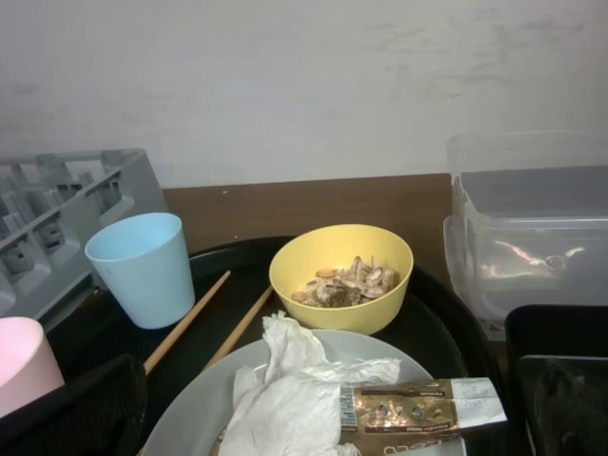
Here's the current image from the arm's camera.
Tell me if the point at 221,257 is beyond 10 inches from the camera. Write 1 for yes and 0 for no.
1
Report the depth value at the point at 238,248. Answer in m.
0.449 meters
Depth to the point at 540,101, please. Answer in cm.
51.8 centimeters
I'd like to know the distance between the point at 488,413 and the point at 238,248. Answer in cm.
30.3 centimeters
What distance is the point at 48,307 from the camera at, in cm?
37.6 centimeters
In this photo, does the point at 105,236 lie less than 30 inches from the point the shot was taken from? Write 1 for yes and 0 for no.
1
